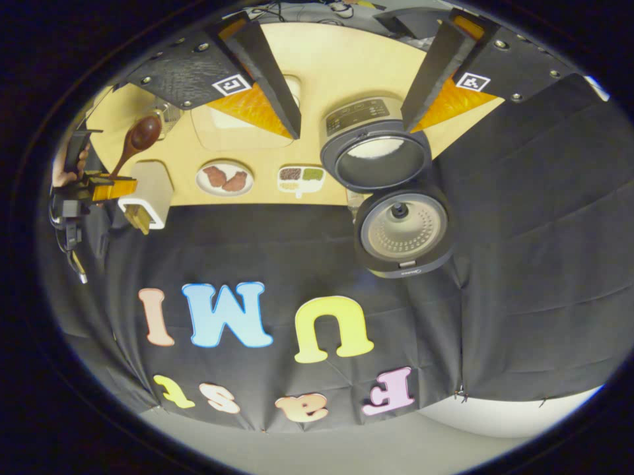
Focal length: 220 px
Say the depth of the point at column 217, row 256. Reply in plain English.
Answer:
The depth is 864 millimeters.
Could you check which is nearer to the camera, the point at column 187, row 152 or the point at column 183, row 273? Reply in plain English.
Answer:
The point at column 187, row 152 is closer to the camera.
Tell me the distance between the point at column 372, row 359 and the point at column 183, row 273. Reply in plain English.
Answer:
Straight line: 974 millimeters.
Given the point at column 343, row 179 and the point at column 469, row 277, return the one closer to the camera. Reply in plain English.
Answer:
The point at column 343, row 179 is closer.
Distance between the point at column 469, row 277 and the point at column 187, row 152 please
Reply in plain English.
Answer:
About 1354 millimeters, straight-line.
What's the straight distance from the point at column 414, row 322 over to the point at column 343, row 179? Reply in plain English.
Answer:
Roughly 848 millimeters in a straight line.
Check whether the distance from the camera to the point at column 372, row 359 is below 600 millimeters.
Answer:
no
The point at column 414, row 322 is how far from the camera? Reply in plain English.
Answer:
Depth: 877 millimeters.
